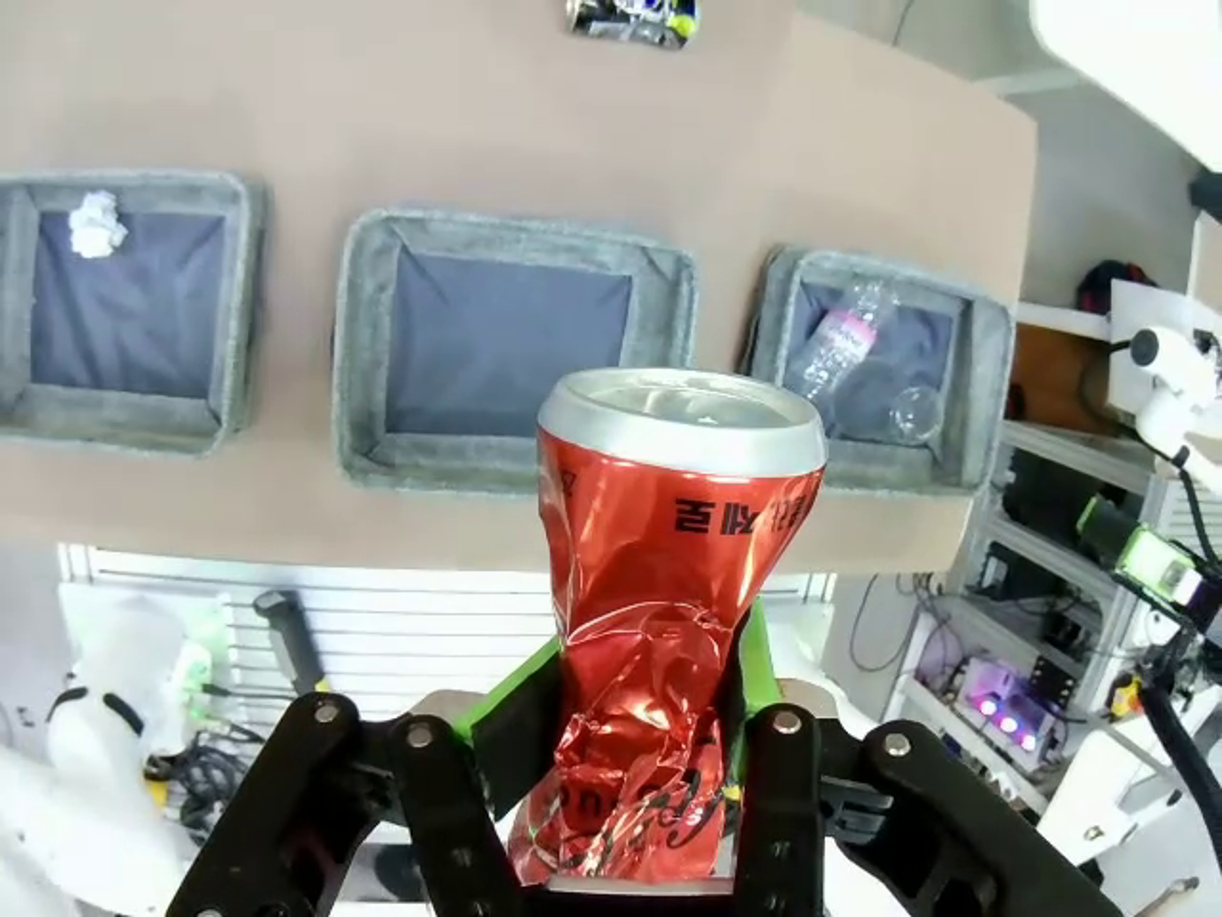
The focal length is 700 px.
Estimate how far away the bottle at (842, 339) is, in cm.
67.4
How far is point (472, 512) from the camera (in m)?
0.640
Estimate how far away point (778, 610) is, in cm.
93.7
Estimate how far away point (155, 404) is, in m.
0.517
